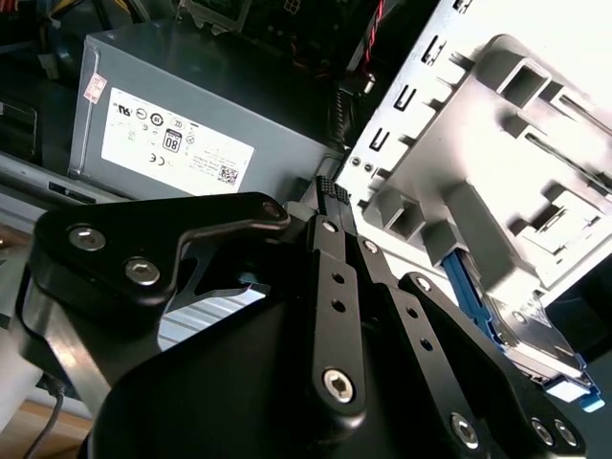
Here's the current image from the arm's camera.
Input: For this image, determine the depth of the spot at pixel (310, 102). (Unit: cm) Tell me briefly.
Output: Somewhere near 25.2 cm.
Input: What's nearer the camera in this picture, the disk at (532, 331) or the spot at pixel (338, 360)? Tell me briefly.
Output: The nearer one is the spot at pixel (338, 360).
Input: Is the spot at pixel (322, 94) nearer the camera than the grey fixture at (497, 123), or is it the reverse? Tell me briefly.
Output: Closer: the spot at pixel (322, 94)
Input: How far does the spot at pixel (156, 369) lie from the point of view of this shot? (Unit: cm) Tell me briefly.
Output: Depth: 6.0 cm.
